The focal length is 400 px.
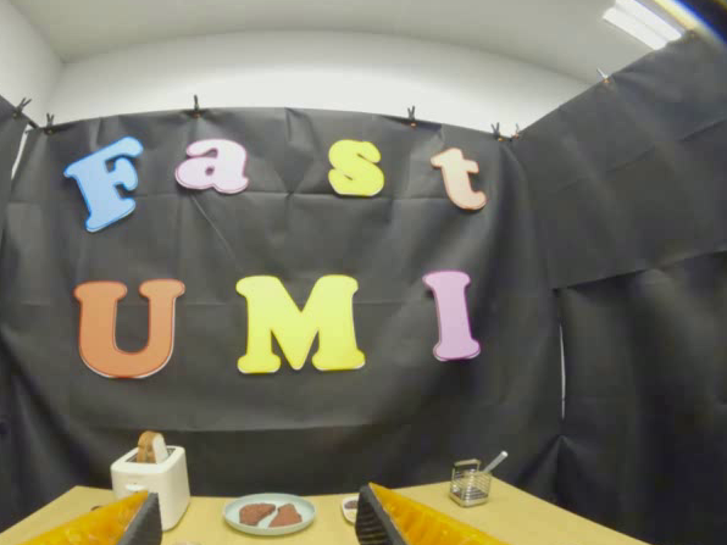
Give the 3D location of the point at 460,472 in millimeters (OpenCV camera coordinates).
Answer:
(256, 506, 806)

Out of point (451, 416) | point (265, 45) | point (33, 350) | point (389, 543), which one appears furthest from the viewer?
point (265, 45)

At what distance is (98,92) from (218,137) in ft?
2.298

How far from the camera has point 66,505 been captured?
1.812 feet

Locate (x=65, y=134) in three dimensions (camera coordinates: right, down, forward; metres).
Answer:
(-1.023, -0.662, 1.102)

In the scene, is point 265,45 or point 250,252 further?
point 265,45

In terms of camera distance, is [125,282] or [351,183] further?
[351,183]

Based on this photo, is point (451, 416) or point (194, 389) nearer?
point (194, 389)

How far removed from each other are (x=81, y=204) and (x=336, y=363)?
976mm

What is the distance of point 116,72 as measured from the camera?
135.2cm

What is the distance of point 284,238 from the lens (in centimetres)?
115.3

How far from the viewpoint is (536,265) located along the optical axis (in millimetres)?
1364

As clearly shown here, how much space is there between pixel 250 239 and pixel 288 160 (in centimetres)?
36.1

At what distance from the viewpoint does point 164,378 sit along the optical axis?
0.895 m

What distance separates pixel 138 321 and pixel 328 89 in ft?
4.207

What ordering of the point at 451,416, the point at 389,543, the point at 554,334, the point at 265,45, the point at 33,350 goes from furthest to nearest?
the point at 265,45 > the point at 554,334 > the point at 451,416 > the point at 33,350 > the point at 389,543

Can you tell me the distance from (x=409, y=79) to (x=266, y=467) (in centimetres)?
187.9

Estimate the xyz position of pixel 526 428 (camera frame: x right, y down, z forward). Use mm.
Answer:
(563, 532, 1136)

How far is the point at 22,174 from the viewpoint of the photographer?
3.150ft

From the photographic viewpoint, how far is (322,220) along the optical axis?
1.210 metres

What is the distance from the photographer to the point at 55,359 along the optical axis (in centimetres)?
81.5

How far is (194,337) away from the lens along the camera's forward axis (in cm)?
96.5

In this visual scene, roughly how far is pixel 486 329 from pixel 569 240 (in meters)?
0.509
